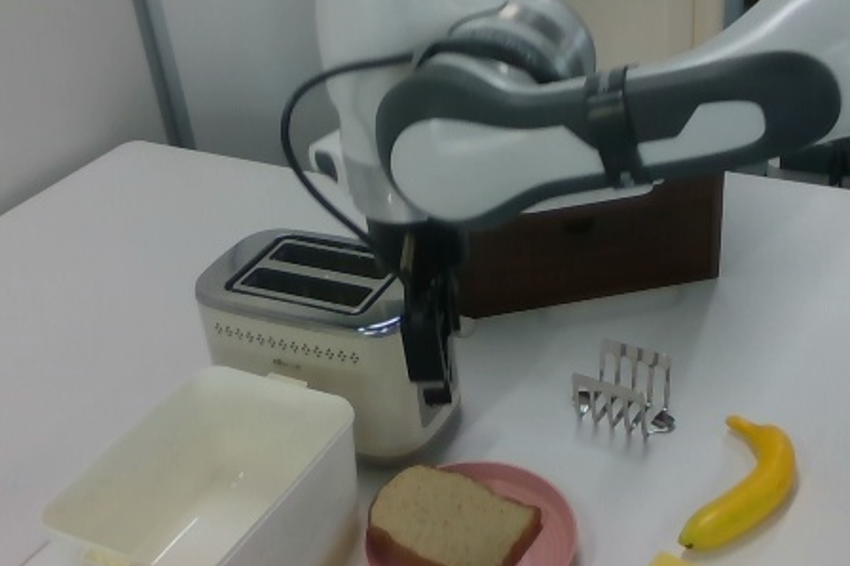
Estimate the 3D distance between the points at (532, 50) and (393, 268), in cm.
22.1
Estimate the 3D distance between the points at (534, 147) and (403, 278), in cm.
23.6
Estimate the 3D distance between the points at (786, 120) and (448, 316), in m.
0.344
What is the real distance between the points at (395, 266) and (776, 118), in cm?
33.0
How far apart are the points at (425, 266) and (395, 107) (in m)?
0.200
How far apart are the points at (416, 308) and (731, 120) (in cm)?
31.4
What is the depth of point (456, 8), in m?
0.712
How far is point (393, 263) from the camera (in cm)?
83.5
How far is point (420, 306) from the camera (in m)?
0.841
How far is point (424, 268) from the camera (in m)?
0.832
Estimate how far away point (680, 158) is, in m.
0.616
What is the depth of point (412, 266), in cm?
83.1
